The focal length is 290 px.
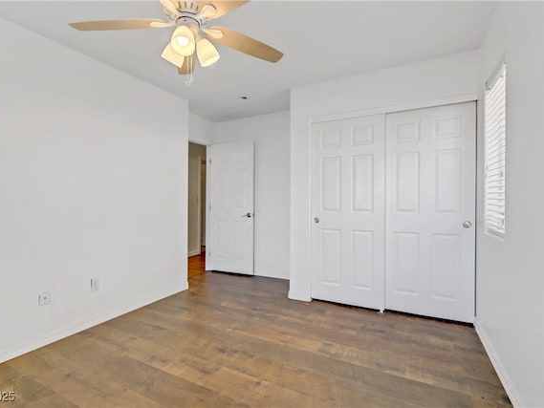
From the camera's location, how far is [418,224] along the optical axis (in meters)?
2.86

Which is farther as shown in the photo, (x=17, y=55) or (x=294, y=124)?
(x=294, y=124)

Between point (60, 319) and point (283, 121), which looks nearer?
point (60, 319)

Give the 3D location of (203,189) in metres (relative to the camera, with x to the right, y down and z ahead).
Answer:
(-1.59, -0.33, 6.58)

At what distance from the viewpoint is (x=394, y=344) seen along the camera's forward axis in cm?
231

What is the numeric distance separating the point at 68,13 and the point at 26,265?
189 cm

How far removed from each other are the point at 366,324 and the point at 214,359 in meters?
1.44

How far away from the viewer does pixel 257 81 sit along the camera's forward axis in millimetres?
3175

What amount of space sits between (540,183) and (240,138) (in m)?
3.87

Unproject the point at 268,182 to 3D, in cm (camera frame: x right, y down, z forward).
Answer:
(-6, -34, 447)

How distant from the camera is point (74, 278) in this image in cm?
251

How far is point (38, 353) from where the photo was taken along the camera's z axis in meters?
2.14

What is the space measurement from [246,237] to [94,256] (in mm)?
2228

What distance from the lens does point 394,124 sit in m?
2.94

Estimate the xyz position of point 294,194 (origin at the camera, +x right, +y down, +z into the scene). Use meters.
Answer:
(0.27, -0.11, 3.39)

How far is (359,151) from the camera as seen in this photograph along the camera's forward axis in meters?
3.08

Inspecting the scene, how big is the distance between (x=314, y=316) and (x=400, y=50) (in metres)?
2.61

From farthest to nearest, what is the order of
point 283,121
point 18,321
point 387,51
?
point 283,121 > point 387,51 > point 18,321

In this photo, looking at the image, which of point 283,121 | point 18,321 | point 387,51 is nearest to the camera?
point 18,321

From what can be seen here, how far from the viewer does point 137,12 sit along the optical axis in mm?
2013

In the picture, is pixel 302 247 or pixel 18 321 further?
pixel 302 247

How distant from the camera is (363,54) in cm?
262

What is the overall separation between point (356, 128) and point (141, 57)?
7.29 feet
